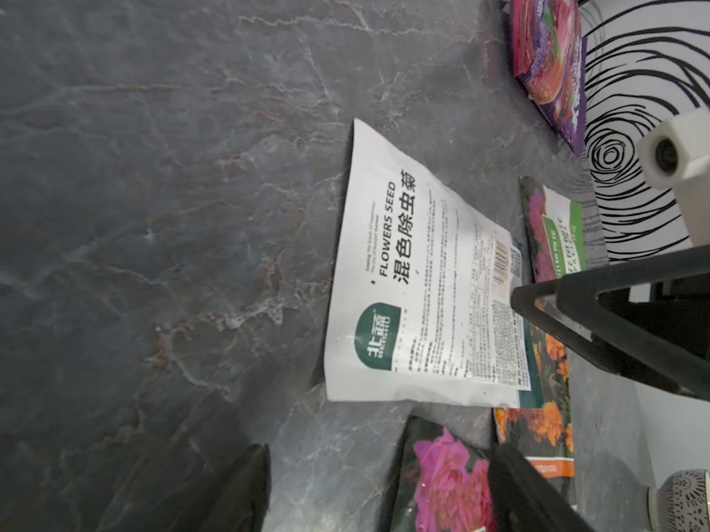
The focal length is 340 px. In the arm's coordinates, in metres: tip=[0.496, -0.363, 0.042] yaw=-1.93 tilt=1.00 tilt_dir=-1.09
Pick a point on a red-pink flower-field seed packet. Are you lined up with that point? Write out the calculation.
Red-pink flower-field seed packet: at (443, 522)
Spot straight below the gripper: (314, 431)
Offset right in the picture ≈ 0.065 m
Offset up in the picture ≈ -0.044 m
Picture right, in the arm's axes = (cos(yaw), sin(yaw)) = (cos(-1.93), sin(-1.93)) = (-0.352, -0.936)
Picture up, in the arm's axes = (-sin(yaw), cos(yaw)) = (0.936, -0.352)
Move = offset right × picture right + offset up × picture up = 0.065 × (-0.352, -0.936) + (-0.044) × (0.936, -0.352) = (-0.064, -0.045) m
Goal = tip + move = (0.496, -0.363) + (-0.064, -0.045) = (0.432, -0.408) m
Length of the move = √((-0.064)² + (-0.045)²) = 0.078 m
Lined up (within 0.02 m)? 0.078 ≥ 0.02, so no
